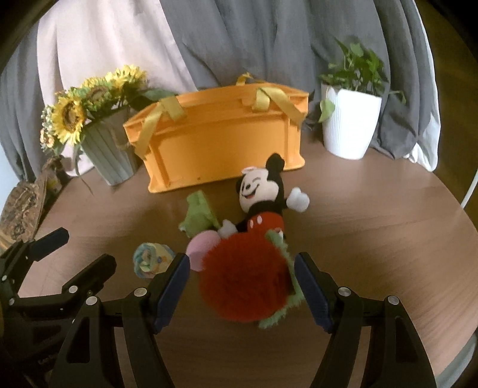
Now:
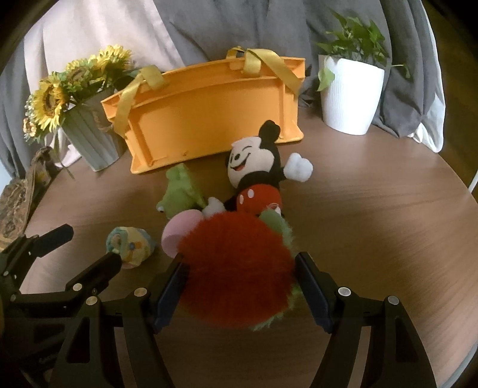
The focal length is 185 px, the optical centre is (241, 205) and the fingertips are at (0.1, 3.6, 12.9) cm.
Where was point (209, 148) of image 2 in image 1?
[221, 174]
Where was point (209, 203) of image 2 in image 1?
[223, 225]
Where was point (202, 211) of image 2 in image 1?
[218, 231]
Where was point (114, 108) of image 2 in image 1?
[136, 132]
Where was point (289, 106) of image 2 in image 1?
[293, 136]
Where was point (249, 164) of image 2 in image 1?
[258, 194]
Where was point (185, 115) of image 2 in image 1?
[201, 144]
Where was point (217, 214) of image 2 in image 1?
[230, 234]
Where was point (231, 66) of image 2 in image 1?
[243, 101]
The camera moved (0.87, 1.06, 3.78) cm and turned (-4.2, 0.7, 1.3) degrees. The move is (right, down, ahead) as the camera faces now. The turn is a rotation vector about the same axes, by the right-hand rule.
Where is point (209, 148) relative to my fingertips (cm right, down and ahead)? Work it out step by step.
Same point in image 1: (221, 174)
Lens distortion: too large to triangulate
Depth by eye ≈ 26.5 cm
Right of the camera ≈ -4.9 cm
Down from the camera ≈ -8.6 cm
From the fingertips = (right, down, depth) - fingertips = (-4.9, -8.6, 26.5) - (0.1, 3.6, 12.9) = (-5.0, -12.2, 13.6) cm
Between the fingers? no
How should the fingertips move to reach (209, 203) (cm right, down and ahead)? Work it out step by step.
Same point in image 1: (223, 225)
Lens distortion: small
With the camera's turn undone = (223, 225) rotated by (4.2, -0.7, -1.3) degrees = (221, 212)
Shift in x = 221 - 209 = 12 px
Pixels from centre = 221 - 241 = -20 px
Depth = (focal length × move right - pixels from centre × move ahead) / shift = (185 × 0.87 - (-20) × 3.78) / 12 = (160.95 - (-75.6)) / 12 = 236.55 / 12 = 19.7 cm
Right of the camera = (x - centre x) × depth / focal length = (209 - 241) × 19.7 / 185 = -3.4 cm
Down from the camera = (y - centre y) × depth / focal length = (203 - 205) × 19.7 / 185 = -0.2 cm
From the fingertips = (right, down, depth) - fingertips = (-3.4, -0.2, 19.7) - (0.1, 3.6, 12.9) = (-3.5, -3.8, 6.8) cm
Between the fingers? no
